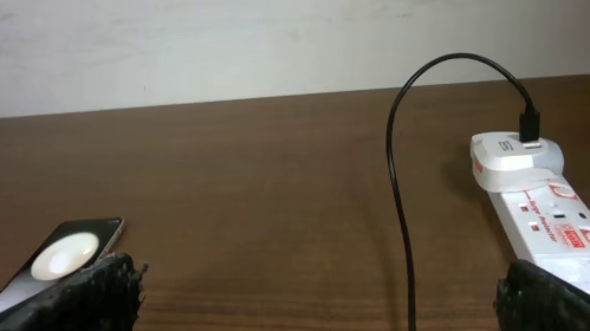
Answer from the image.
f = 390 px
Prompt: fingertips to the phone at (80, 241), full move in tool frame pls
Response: Left: 9.2 in; down: 6.8 in; forward: 8.5 in

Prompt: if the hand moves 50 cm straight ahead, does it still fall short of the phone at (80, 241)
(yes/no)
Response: No

